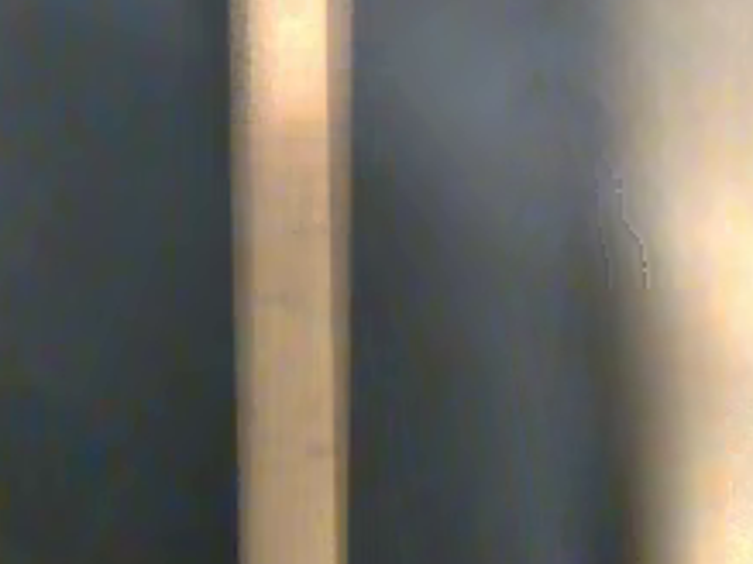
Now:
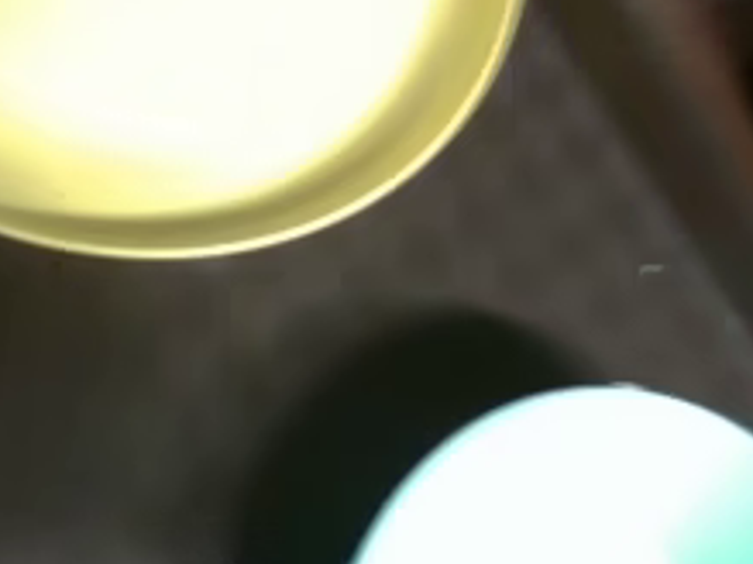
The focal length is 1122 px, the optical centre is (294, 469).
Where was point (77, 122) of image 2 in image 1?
out of view
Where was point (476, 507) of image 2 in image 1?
out of view
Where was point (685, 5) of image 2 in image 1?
out of view
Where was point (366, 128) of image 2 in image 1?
out of view
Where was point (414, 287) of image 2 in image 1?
out of view
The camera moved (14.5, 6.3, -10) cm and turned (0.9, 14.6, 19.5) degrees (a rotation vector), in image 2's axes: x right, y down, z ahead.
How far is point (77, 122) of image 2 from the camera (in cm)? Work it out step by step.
Same point in image 1: out of view, so can't triangulate
Depth by eye: about 23.5 cm
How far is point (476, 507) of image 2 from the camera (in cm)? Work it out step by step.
Same point in image 1: out of view, so can't triangulate
Depth by eye: about 24.3 cm
